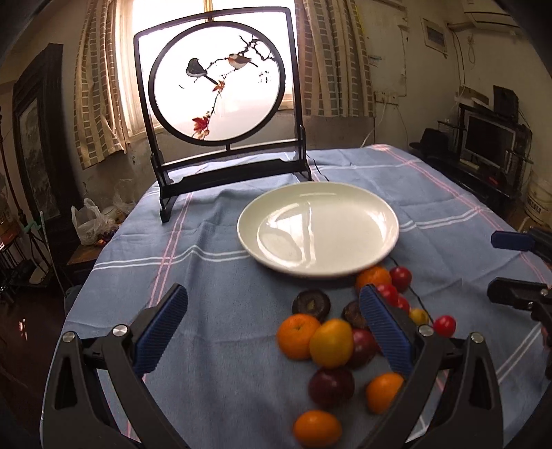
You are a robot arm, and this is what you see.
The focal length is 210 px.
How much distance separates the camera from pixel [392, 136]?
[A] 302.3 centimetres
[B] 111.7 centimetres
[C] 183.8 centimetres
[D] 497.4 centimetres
B
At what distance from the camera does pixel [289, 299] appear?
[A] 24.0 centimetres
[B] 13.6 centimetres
A
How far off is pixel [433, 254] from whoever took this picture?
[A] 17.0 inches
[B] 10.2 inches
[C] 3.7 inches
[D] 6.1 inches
B
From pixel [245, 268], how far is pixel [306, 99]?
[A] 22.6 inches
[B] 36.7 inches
B
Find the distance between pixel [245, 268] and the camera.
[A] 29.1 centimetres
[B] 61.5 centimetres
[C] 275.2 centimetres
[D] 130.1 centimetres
A
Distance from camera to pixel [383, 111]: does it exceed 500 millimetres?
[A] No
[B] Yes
B
